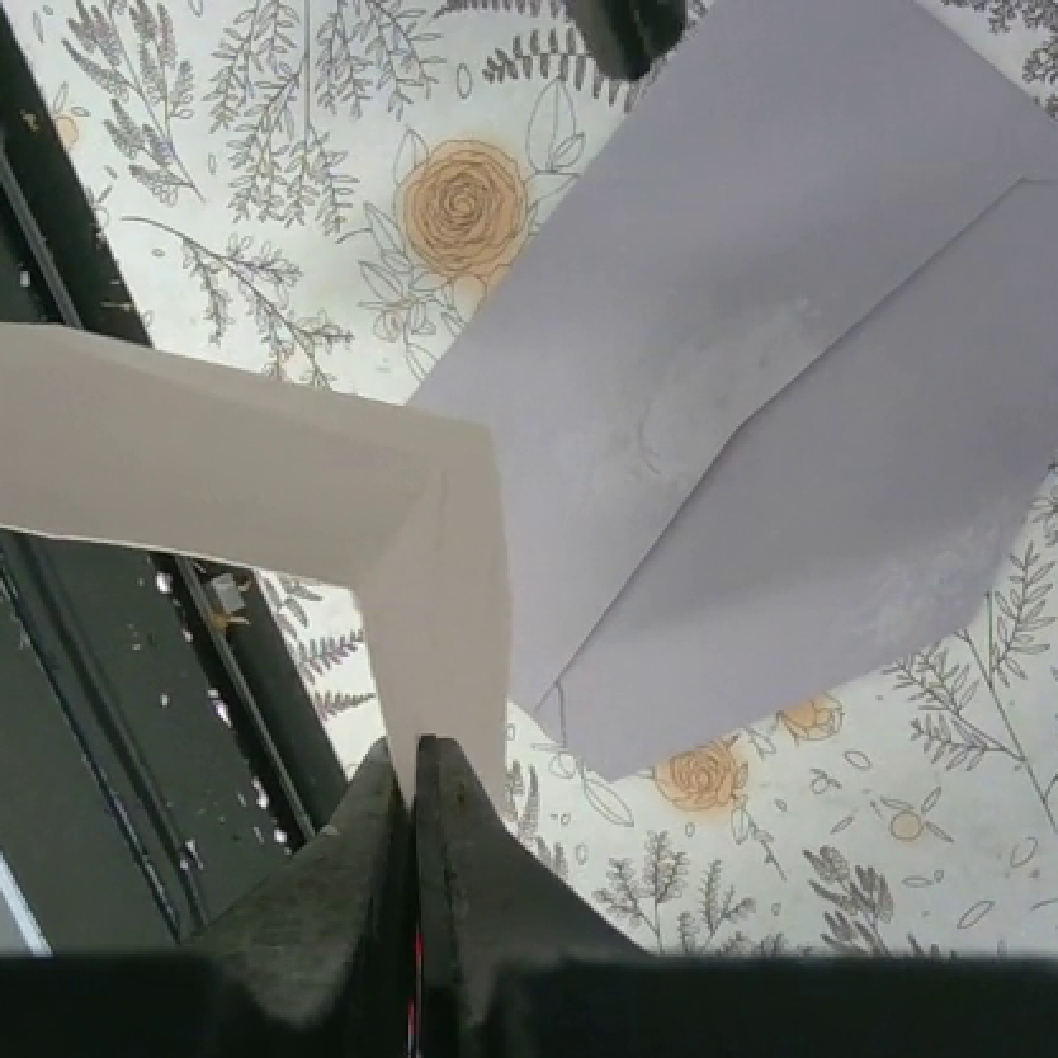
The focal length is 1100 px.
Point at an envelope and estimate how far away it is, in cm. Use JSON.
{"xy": [767, 366], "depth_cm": 31.5}
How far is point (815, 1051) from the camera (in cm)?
3.1
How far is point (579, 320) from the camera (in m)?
0.327
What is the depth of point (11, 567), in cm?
40.3
